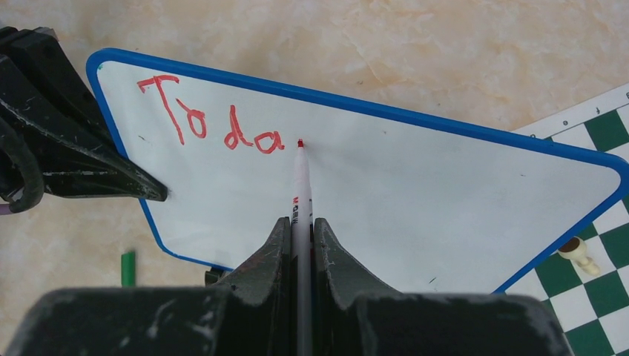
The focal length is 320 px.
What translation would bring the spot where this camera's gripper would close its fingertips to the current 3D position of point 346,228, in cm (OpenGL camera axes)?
(2.7, -1.4, -8.1)

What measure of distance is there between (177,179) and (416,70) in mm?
263

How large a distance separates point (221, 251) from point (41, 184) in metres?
0.149

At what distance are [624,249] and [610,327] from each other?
0.256 ft

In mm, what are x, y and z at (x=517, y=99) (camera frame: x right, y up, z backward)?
(214, 86, -334)

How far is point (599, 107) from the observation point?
1.084 ft

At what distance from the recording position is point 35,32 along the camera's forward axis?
0.637 ft

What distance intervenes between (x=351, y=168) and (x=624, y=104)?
0.339 meters

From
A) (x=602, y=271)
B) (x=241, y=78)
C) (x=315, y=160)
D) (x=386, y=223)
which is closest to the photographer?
(x=241, y=78)

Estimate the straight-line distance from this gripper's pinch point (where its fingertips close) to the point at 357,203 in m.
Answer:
0.069

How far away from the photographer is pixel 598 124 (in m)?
0.329

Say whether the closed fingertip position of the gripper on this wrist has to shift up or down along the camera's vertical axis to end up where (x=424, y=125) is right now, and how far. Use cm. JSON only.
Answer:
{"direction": "up", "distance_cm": 4.8}

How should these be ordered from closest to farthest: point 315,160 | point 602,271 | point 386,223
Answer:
point 315,160
point 386,223
point 602,271

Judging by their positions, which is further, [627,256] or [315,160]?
[627,256]

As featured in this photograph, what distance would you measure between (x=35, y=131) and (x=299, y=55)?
0.242 m

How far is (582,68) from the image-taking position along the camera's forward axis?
33.5cm

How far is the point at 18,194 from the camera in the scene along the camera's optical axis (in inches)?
8.23

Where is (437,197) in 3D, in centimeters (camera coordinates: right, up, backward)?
(7.4, -1.0, -19.2)

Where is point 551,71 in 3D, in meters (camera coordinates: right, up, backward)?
(0.251, 0.115, -0.335)

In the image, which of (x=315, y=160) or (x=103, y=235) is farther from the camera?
(x=103, y=235)

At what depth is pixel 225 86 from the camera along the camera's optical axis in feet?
0.552

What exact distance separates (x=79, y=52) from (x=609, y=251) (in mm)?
603

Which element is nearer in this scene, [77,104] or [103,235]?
[77,104]

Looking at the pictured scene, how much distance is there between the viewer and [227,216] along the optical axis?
25.1 centimetres

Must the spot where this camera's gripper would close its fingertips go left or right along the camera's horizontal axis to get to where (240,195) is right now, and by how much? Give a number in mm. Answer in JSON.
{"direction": "left", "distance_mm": 49}

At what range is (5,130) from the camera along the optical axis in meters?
0.141

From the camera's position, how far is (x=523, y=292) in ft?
1.042
